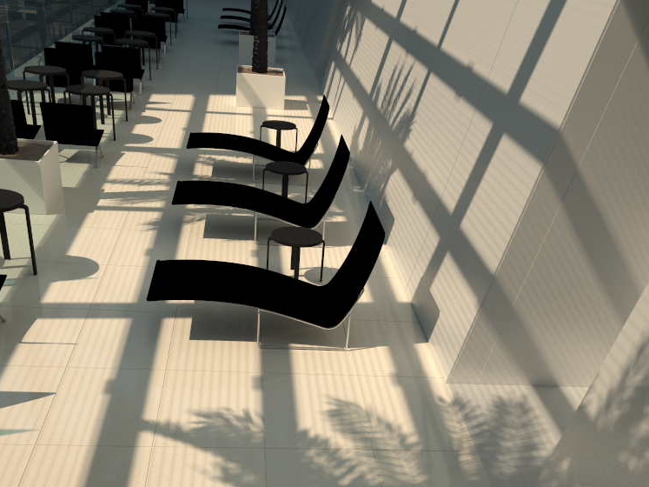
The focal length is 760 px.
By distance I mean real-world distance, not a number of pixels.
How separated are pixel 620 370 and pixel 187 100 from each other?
46.0 ft

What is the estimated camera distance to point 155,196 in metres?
10.9

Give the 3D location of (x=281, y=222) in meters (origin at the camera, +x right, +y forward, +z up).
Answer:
(-0.57, 10.30, 0.26)

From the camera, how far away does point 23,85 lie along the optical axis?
12.9m

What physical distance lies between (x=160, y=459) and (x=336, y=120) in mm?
11571

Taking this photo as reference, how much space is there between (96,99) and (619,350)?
45.6ft

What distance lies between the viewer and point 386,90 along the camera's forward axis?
12.2m

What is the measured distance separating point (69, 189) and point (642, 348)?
8597 millimetres

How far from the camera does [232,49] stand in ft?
80.3

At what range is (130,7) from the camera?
24.8 metres

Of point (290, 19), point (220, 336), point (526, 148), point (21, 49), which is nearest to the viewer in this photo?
point (526, 148)

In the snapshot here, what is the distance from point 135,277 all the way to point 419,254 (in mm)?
3054

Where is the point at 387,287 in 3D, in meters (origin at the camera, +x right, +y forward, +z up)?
(0.70, 8.55, -0.49)

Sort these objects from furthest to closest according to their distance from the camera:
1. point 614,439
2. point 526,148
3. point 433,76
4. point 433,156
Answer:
point 433,76 → point 433,156 → point 526,148 → point 614,439

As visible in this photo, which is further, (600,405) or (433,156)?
(433,156)

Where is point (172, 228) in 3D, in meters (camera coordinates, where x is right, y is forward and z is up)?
(-1.88, 9.73, 0.17)

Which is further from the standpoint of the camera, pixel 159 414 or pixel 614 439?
pixel 159 414

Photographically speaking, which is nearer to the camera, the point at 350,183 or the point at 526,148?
the point at 526,148

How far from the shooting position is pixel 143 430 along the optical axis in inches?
219

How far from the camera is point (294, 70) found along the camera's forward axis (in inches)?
865

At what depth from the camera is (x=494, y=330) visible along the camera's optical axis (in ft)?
21.2

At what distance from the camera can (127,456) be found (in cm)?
525

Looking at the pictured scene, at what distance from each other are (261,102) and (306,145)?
4.78m
